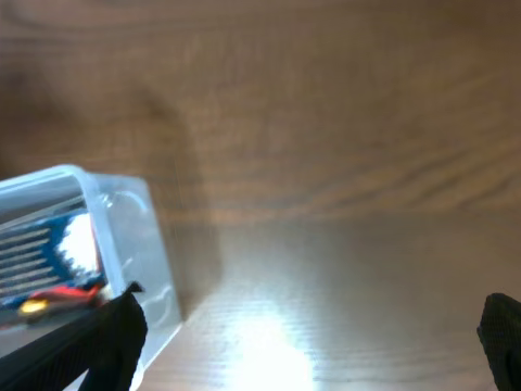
Query: Please estimate how far the container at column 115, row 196 lies ahead of the gripper tips along its pointing axis. Answer in cm.
Result: 20.9
Query: Tell me whether the container sits left of the fingers. Return a boolean.
Result: True
